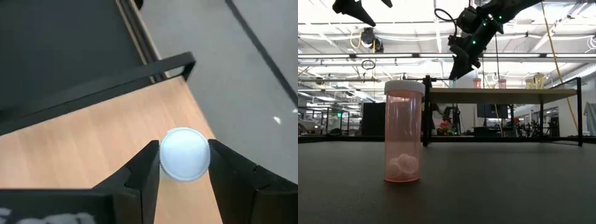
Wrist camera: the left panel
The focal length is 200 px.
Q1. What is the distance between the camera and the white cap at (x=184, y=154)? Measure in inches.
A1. ~3.9 in

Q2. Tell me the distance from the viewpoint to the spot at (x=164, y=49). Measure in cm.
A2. ~147.0 cm

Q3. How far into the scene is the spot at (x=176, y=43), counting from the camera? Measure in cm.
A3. ~150.0 cm

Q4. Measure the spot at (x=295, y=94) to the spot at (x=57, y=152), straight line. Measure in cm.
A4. ~170.3 cm

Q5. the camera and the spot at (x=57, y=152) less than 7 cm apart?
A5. Nope

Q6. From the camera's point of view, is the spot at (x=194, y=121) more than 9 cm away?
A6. Yep

